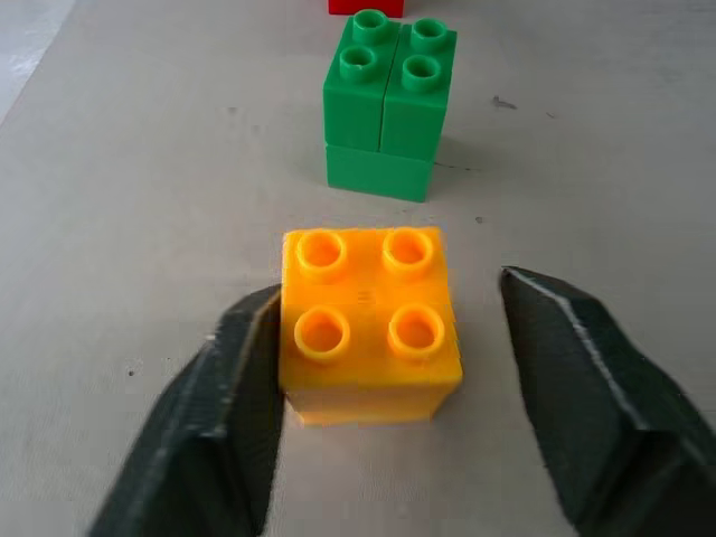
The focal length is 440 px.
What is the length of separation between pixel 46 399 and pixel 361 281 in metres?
0.088

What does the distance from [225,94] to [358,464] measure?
5.36 inches

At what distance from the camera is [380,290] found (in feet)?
0.288

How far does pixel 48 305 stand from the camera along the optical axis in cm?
12.3

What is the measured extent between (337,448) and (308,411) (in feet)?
0.049

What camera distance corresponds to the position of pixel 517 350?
0.313 feet

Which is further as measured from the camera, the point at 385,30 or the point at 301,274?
the point at 385,30

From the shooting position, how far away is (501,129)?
0.152 metres

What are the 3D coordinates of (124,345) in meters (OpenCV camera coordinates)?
(-0.062, 0.020, 0.117)

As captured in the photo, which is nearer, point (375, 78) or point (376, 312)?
point (376, 312)

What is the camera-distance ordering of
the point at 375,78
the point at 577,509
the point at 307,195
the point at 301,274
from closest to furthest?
1. the point at 577,509
2. the point at 301,274
3. the point at 375,78
4. the point at 307,195

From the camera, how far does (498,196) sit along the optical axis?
0.456 feet

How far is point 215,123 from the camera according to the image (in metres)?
0.156

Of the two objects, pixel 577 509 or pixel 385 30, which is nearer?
pixel 577 509

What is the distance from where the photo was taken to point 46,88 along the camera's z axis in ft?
0.550

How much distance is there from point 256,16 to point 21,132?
0.102m

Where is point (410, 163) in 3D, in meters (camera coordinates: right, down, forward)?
(0.015, -0.030, 0.126)

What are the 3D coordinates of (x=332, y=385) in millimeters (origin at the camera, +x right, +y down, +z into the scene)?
(-4, 20, 76)

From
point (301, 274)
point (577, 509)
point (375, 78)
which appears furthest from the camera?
point (375, 78)

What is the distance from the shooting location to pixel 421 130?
0.116 meters

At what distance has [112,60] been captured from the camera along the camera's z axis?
6.87 inches

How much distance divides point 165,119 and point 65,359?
89 mm

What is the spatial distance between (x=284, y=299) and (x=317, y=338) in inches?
0.42
